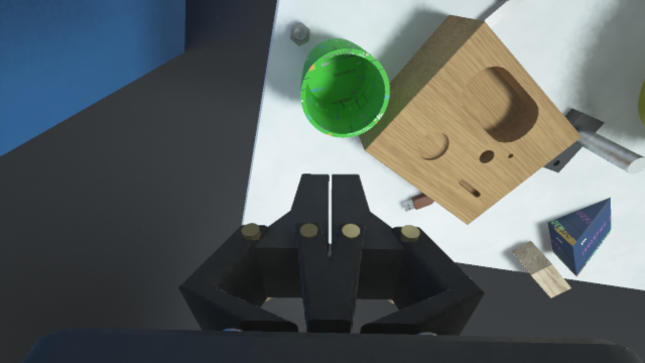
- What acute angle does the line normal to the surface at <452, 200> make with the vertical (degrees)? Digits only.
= 0
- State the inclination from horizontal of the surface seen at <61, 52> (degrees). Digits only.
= 90
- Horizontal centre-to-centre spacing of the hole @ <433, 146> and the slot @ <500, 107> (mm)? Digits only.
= 60
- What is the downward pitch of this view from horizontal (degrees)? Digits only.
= 57
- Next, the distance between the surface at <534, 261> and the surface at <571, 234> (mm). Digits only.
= 56
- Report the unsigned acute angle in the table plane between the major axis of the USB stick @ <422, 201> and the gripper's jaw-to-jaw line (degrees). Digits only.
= 23
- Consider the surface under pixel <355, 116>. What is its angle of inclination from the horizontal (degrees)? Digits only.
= 88
